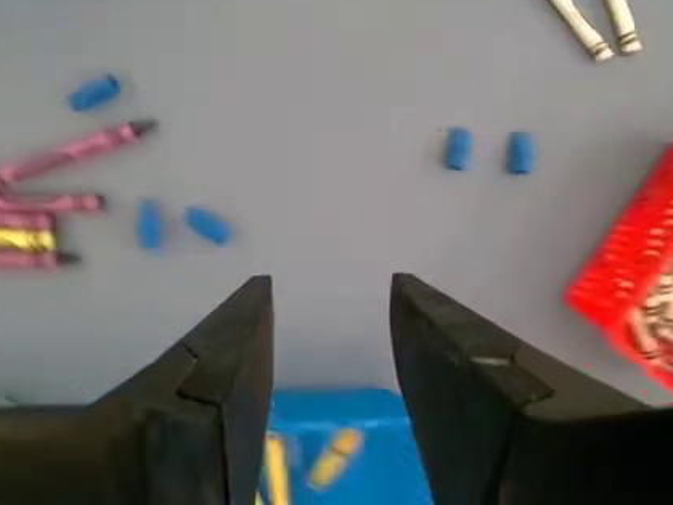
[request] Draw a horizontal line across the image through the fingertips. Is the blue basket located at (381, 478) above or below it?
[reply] The blue basket located at (381, 478) appears below the fingertips in the image.
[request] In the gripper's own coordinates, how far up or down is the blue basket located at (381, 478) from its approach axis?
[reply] Move 0.205 m down.
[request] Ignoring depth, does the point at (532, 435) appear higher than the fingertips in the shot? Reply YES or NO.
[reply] NO.
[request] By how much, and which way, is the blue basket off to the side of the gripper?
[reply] That's 0.045 m to the right.
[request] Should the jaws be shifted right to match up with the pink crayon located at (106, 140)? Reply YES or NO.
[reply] NO
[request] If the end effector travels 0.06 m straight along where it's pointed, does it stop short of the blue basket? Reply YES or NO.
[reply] YES
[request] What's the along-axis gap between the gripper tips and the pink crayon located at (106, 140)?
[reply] Roughly 0.157 m ahead of the tips.
